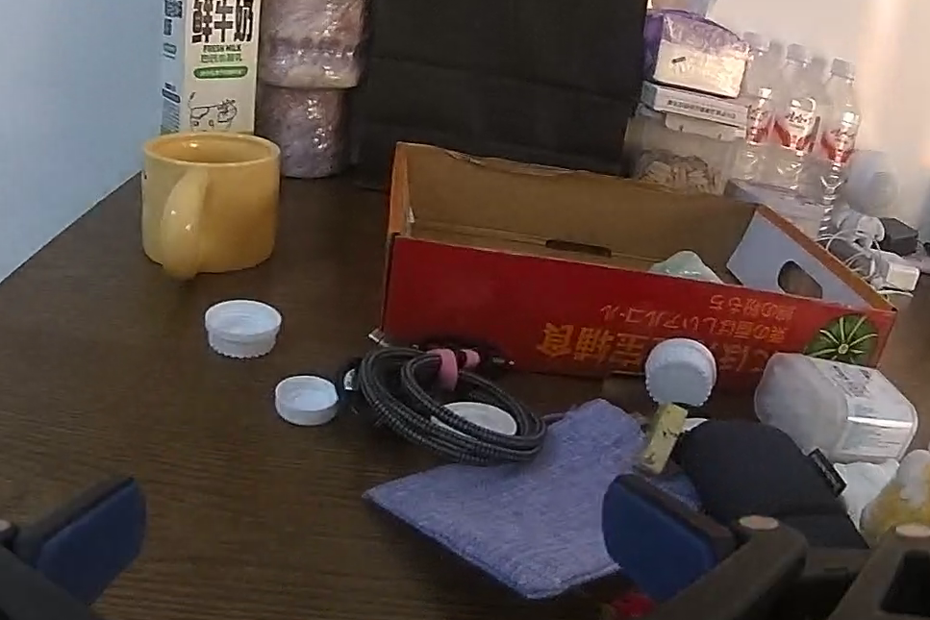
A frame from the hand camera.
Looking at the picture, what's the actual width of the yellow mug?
The estimated width of the yellow mug is 9.3 cm.

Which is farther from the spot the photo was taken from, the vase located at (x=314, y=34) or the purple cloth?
Between the vase located at (x=314, y=34) and the purple cloth, the object deeper in the scene is the vase.

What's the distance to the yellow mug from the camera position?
The z-distance from the camera to the yellow mug is 44.5 cm.

